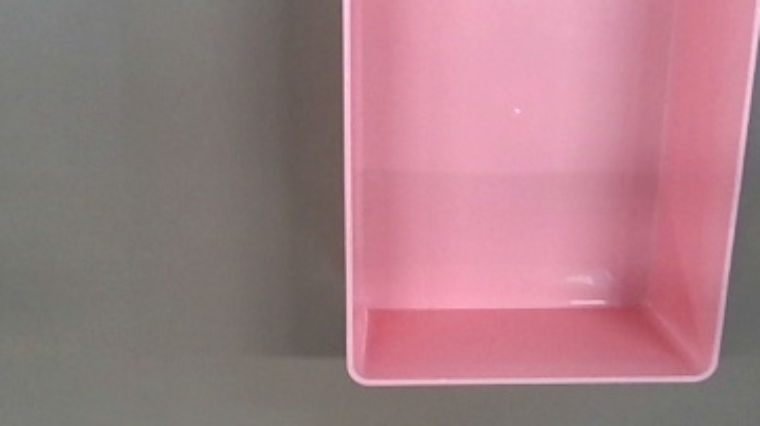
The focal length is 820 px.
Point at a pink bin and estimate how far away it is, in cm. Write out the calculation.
Pixel: (719, 114)
Edge pixels: (346, 123), (749, 119)
Size in the image = sqrt((749 - 346)^2 + (123 - 119)^2) = 403 px
Actual size ≈ 25.8 cm
Distance = focal length * actual size / size in the image = 820 * 25.8 / 403 = 52.5 cm
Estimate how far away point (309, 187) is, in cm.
59.5
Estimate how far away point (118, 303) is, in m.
0.622
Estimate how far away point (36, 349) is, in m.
0.633
